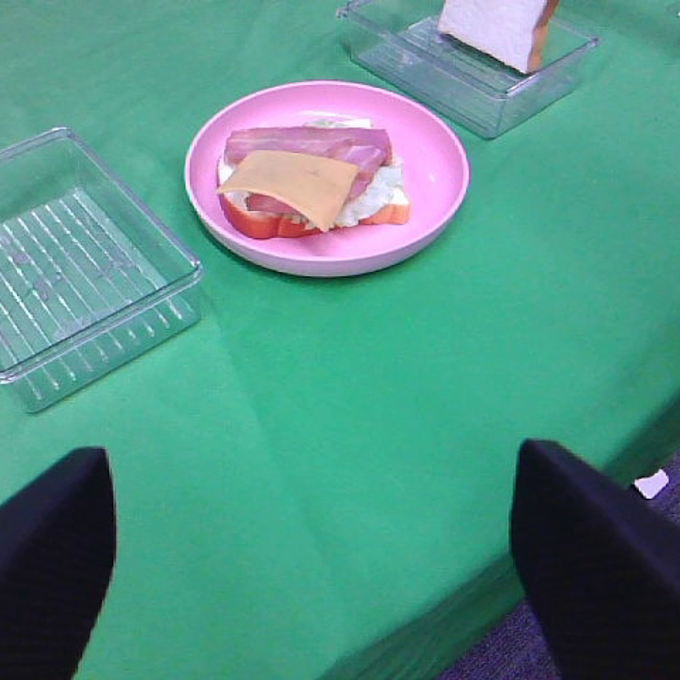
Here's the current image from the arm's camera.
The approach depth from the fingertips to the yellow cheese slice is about 38 cm.
